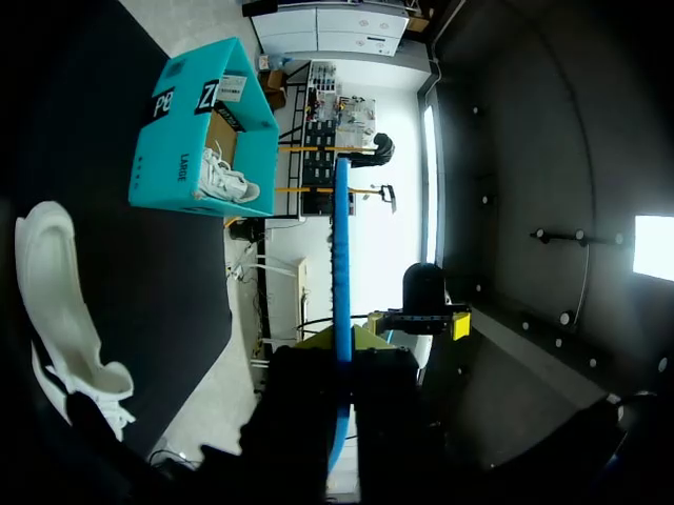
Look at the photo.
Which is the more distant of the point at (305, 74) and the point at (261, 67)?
the point at (305, 74)
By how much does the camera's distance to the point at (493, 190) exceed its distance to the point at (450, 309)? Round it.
roughly 2.4 m
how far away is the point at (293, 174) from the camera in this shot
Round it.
roughly 3.0 m
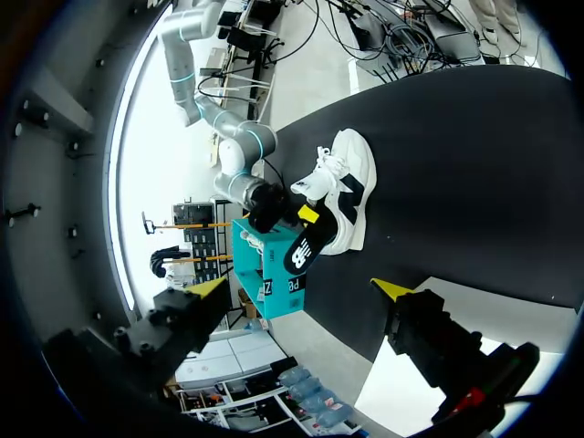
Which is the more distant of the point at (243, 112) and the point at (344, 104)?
the point at (243, 112)
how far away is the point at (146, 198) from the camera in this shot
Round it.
roughly 2.5 m
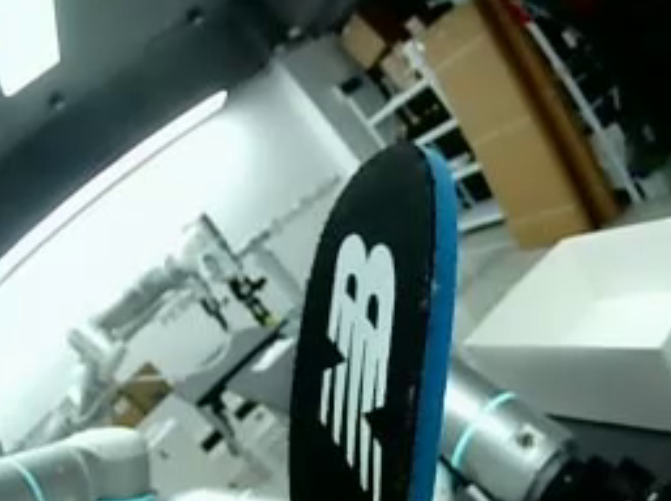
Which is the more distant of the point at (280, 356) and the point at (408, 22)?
the point at (408, 22)
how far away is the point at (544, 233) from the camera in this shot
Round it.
roughly 3.7 m
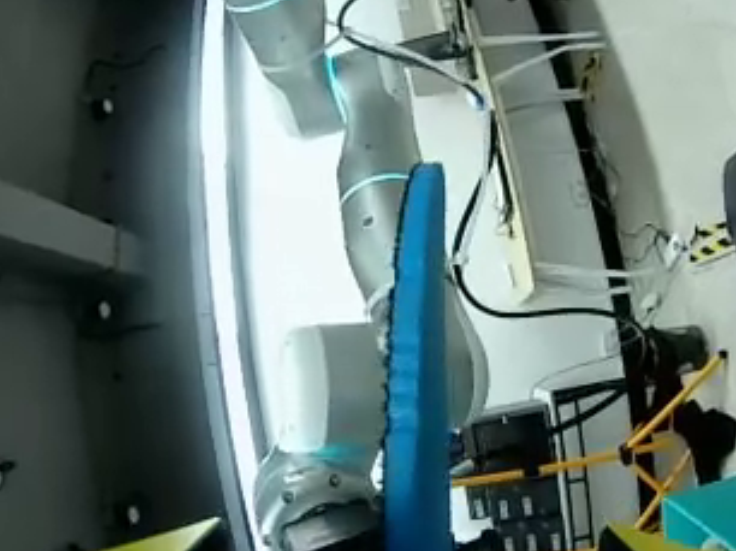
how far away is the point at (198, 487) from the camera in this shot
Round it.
roughly 3.0 m
